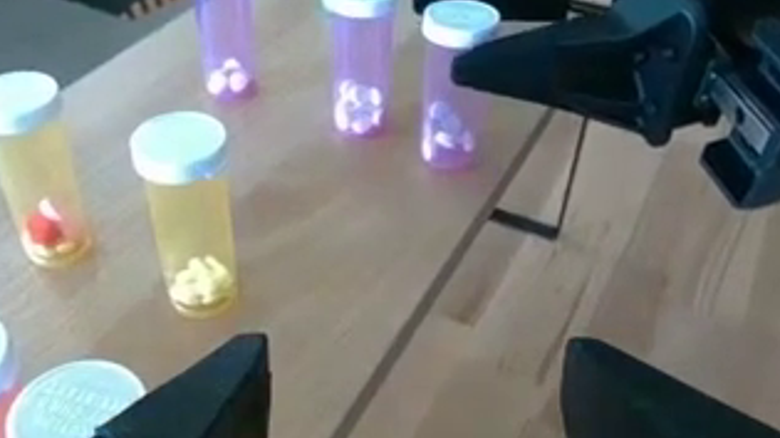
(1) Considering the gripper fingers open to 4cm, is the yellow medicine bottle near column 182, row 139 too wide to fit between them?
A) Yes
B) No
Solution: B
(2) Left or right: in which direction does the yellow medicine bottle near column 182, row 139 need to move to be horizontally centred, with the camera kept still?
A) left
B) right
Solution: B
